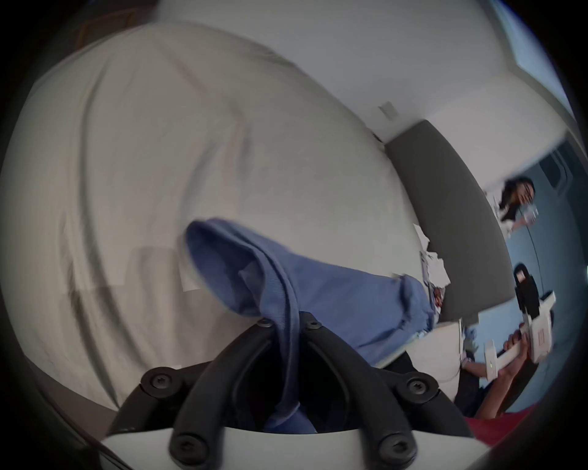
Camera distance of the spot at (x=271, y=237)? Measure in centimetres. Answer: roughly 21.2 cm
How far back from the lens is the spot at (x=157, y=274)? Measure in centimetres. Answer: roughly 11.8 cm
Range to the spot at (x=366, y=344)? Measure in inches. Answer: roughly 8.9 in
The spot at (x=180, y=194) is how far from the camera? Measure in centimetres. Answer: roughly 15.5 cm
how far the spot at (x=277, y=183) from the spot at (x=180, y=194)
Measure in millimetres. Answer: roughly 141 mm
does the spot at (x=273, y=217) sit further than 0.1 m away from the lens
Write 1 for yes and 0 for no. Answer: 1
